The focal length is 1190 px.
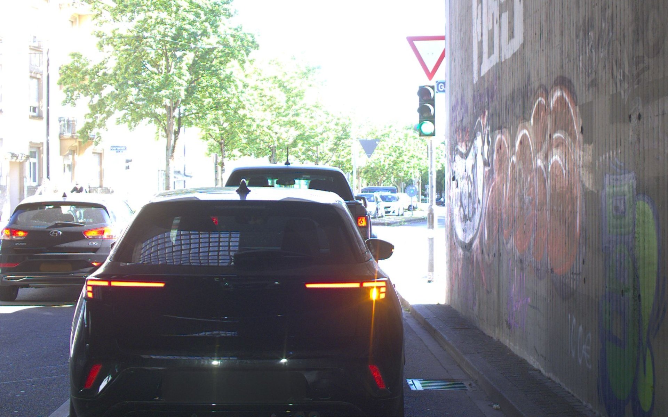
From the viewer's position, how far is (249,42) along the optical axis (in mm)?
56300

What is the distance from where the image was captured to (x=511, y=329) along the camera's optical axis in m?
11.0

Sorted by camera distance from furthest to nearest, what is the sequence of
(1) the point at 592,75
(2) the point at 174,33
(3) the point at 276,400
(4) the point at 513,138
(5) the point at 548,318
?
1. (2) the point at 174,33
2. (4) the point at 513,138
3. (5) the point at 548,318
4. (1) the point at 592,75
5. (3) the point at 276,400

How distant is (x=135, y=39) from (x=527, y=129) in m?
50.7

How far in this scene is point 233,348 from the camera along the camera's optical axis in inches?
230

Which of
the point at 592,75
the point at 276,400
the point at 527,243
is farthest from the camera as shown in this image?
the point at 527,243

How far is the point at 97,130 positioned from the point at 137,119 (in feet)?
9.79

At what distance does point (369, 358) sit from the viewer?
5904 millimetres

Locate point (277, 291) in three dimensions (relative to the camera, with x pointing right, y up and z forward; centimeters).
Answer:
(-27, -43, 584)

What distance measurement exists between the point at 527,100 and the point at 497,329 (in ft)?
8.45

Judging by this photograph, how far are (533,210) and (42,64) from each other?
168ft

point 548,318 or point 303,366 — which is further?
point 548,318

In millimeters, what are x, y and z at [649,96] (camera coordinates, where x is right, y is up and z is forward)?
(1744, 589, 6537)

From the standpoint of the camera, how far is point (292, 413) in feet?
18.9

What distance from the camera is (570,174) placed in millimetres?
8542

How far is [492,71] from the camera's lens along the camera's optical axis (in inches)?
481

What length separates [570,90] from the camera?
8.56 metres

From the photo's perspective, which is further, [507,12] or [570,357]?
[507,12]

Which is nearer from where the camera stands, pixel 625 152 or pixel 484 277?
pixel 625 152

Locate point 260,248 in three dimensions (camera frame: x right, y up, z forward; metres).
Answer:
(-0.35, -0.22, 5.95)

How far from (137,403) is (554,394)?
3.59 meters

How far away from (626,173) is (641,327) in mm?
910

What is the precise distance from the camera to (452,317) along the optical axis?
13653 millimetres
